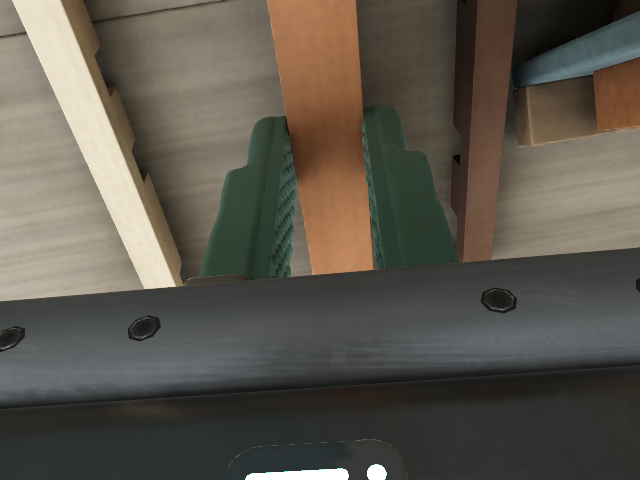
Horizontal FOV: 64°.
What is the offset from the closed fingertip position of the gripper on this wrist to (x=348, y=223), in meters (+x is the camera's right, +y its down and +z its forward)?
(0.007, 0.026, 0.012)

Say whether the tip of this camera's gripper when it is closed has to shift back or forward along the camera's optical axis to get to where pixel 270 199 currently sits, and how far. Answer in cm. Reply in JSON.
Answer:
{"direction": "back", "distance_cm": 4.0}

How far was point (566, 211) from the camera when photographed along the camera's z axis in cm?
22.4

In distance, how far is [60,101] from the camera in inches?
5.92

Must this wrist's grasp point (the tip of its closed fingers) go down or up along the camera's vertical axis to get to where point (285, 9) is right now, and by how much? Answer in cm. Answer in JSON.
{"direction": "up", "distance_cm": 2.6}

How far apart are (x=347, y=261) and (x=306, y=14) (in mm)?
84

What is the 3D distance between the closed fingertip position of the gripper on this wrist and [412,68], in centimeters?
4.3

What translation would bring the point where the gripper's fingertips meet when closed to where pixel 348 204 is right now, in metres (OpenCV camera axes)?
(0.007, 0.020, 0.007)

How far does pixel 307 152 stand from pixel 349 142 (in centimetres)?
1.3

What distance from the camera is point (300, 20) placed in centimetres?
13.1

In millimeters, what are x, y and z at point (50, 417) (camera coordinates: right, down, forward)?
(-33, 22, 64)

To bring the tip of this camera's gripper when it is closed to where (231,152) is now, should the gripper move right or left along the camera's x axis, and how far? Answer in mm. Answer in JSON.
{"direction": "left", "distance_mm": 34}

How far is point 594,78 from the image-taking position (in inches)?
6.17

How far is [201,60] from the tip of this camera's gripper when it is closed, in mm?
49

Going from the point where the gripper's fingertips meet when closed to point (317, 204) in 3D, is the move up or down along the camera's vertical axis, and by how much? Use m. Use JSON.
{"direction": "down", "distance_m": 0.020}

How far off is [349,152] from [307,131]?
0.015m

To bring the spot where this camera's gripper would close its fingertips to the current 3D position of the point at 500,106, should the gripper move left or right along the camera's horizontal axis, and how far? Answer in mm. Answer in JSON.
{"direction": "right", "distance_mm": 56}

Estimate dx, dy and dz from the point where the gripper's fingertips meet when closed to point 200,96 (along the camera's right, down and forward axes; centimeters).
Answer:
(-4.2, -1.7, 1.2)

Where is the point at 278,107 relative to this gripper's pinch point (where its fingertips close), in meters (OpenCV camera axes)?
(-0.017, -0.015, 0.018)

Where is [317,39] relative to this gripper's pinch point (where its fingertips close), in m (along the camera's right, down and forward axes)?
(-0.003, -0.021, -0.027)
